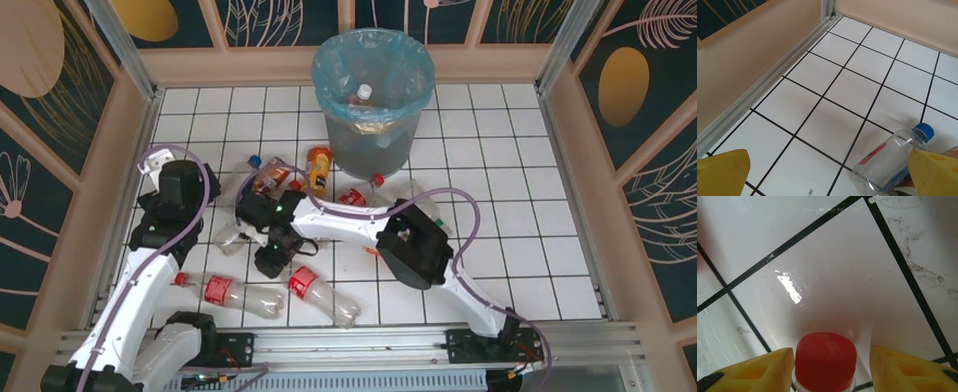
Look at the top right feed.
From the fingertips, the distance to the blue-capped bottle at pixel (x=888, y=163) comes to 18.0 cm.
